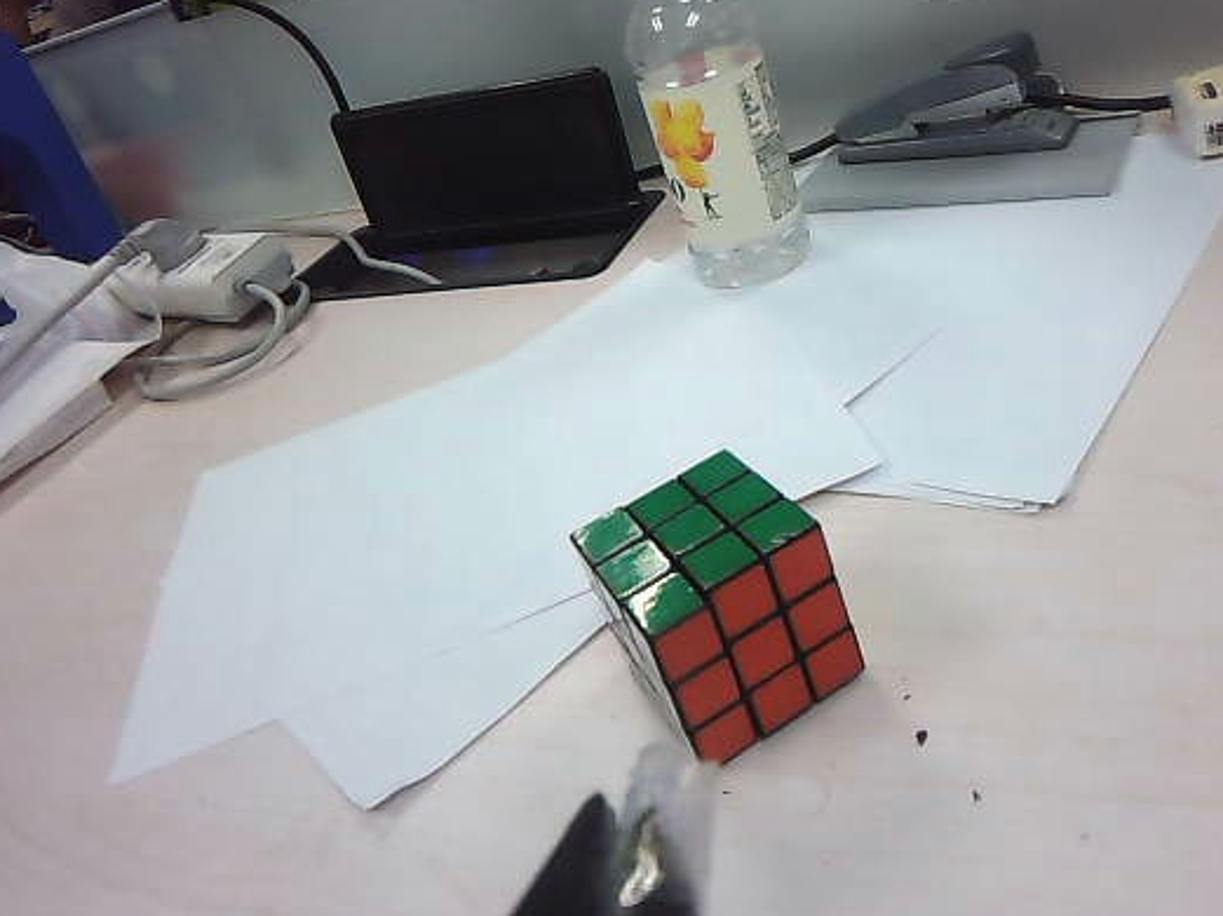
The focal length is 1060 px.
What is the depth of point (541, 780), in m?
0.32
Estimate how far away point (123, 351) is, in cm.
65.7
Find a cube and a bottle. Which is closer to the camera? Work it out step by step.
Cube: at (712, 574), depth: about 28.8 cm
Bottle: at (696, 59), depth: about 50.9 cm
Comparison: 28.8 < 50.9
Closer: cube
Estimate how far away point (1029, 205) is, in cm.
54.5
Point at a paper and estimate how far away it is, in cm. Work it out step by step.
Location: (353, 553)
Edge pixels: (152, 633), (797, 350)
Size in pixels = sqrt((797 - 152)^2 + (633 - 350)^2) = 704 px
Physical size: about 29.9 cm
Distance from the camera = focal length * physical size / size in pixels = 1060 * 29.9 / 704 = 45.0 cm
